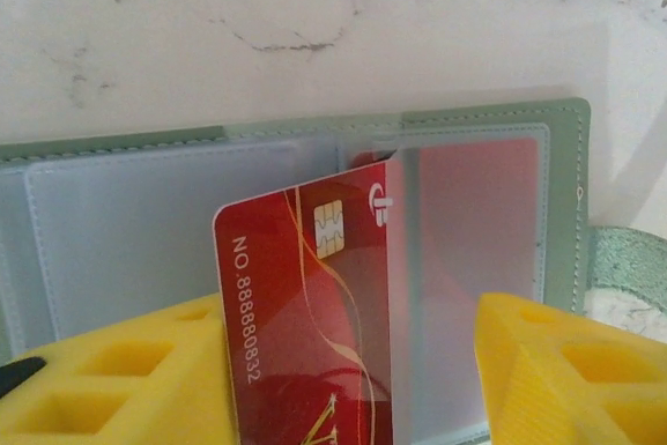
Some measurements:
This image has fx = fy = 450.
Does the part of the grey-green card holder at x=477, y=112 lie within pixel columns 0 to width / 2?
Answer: no
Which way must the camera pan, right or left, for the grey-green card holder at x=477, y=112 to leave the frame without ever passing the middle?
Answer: left
